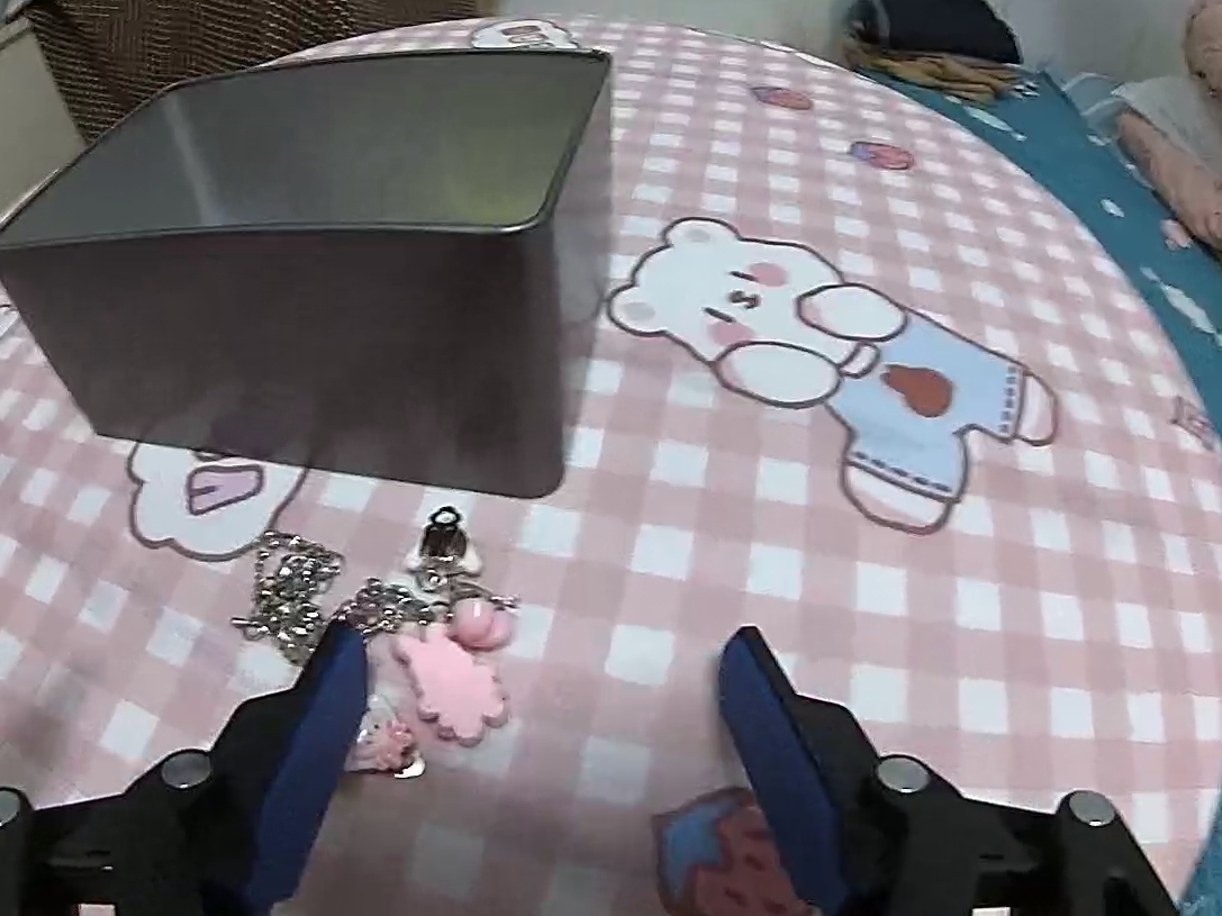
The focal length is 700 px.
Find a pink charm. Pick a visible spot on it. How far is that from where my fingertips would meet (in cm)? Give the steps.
Where the fingertips would meet: pixel (543, 654), depth ≈ 12.9 cm
Pink charm: pixel (460, 692), depth ≈ 12.4 cm
Ahead = object depth − fingertip depth = 12.4 − 12.9 = -0.5 cm
Right of the fingertips ≈ -1.6 cm
Down from the fingertips ≈ 0.6 cm
Total distance = √(ahead² + right² + down²) = √((-0.5)² + (-1.6)² + 0.6²) = 1.8 cm
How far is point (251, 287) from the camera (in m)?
0.12
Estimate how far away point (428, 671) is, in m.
0.13
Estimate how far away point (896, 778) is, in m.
0.07
